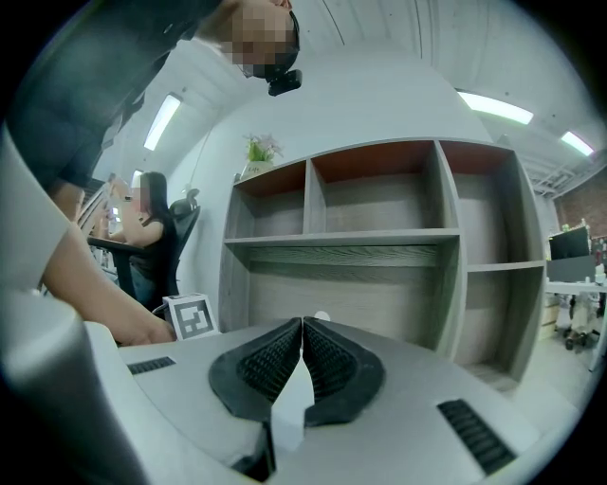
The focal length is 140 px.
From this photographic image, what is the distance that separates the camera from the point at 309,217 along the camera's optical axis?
0.324 meters

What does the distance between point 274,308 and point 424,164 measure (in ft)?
2.101

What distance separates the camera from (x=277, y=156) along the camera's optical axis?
1.907ft

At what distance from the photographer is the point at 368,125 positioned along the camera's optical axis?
41.3cm

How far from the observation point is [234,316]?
0.475 meters

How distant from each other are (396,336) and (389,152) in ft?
1.541

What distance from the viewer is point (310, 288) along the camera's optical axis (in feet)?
1.425

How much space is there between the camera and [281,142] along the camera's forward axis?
598mm

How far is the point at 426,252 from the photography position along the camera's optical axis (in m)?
0.296

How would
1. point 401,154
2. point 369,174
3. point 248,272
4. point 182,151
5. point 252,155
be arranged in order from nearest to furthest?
point 401,154 < point 369,174 < point 252,155 < point 248,272 < point 182,151

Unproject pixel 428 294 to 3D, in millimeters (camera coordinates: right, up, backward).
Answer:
(313, -123, -281)

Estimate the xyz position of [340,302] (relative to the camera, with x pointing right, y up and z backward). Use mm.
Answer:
(105, -166, -388)

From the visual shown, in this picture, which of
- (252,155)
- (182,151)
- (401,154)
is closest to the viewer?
(401,154)

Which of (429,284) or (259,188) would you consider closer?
(429,284)

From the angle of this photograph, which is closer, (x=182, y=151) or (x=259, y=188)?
(x=259, y=188)

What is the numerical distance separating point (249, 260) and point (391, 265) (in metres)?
0.492

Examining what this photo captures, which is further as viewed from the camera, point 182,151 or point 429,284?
point 182,151

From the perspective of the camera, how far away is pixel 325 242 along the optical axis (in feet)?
1.171

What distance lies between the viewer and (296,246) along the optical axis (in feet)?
1.515

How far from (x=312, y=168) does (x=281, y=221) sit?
0.231 m

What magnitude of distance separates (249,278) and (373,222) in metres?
0.490

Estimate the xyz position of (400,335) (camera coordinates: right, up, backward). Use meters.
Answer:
(0.255, -0.238, -0.295)

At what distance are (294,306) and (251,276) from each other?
220 mm
